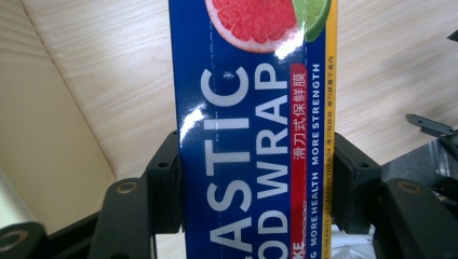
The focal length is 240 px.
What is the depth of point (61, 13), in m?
0.221
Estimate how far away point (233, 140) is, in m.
0.079
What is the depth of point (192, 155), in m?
0.079
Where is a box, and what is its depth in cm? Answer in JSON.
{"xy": [253, 46], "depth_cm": 7.5}
